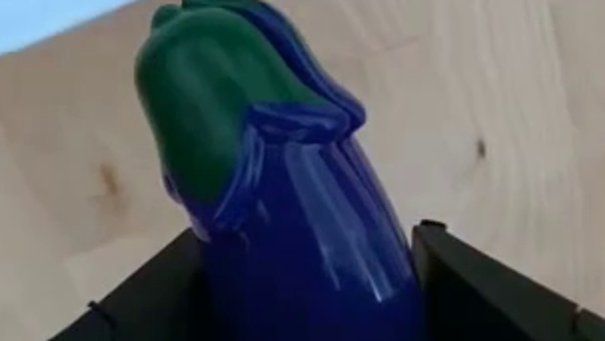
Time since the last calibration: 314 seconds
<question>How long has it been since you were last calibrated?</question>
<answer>It has been 314 seconds since the last calibration.</answer>
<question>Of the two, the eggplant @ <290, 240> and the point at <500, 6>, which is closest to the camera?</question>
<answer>the eggplant @ <290, 240></answer>
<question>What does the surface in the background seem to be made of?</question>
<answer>It seems to be made of pale wood with a few dark knots.</answer>
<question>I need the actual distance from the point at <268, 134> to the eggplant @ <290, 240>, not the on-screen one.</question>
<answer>1.4 centimetres</answer>
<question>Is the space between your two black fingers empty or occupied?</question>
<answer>Occupied</answer>
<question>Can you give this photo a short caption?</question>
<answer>A close-up of a glossy, deep blue toy eggplant with a green top.</answer>
